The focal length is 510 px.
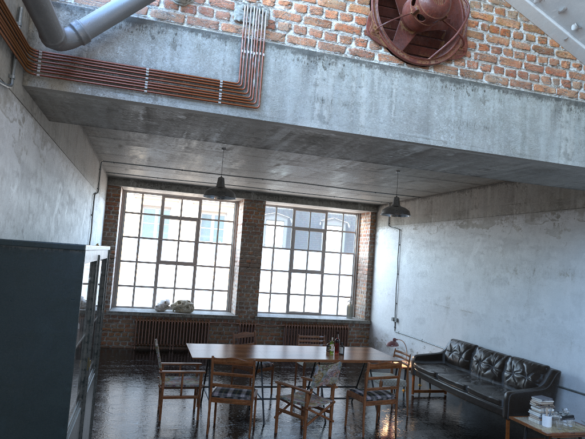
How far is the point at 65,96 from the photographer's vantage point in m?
3.91

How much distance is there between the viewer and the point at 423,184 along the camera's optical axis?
976 centimetres

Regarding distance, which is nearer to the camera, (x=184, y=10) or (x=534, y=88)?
(x=184, y=10)

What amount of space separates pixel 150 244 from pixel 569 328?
30.6ft

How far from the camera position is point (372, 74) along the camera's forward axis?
4502mm

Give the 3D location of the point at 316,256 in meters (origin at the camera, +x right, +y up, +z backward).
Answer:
(0.67, -1.02, -13.88)

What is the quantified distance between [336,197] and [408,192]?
216cm

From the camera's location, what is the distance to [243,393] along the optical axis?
6.56 metres

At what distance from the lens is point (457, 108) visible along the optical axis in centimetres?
473

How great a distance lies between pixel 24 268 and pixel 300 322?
10.1m

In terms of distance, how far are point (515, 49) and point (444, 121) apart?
1.22 meters

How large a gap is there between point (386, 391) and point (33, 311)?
5297 mm

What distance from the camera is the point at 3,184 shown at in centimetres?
348

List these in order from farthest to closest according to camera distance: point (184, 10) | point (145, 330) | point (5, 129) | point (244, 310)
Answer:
1. point (244, 310)
2. point (145, 330)
3. point (184, 10)
4. point (5, 129)

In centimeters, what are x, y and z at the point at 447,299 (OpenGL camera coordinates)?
(308, -158, -1008)

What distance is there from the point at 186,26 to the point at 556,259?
245 inches

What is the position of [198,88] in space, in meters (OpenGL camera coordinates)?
(-0.75, 1.05, -4.06)

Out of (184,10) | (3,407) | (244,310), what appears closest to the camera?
(3,407)

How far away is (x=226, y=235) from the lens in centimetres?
1322

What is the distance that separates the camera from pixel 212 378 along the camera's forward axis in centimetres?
651

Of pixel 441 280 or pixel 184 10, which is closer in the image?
pixel 184 10

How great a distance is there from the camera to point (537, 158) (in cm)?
495

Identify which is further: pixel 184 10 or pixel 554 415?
pixel 554 415
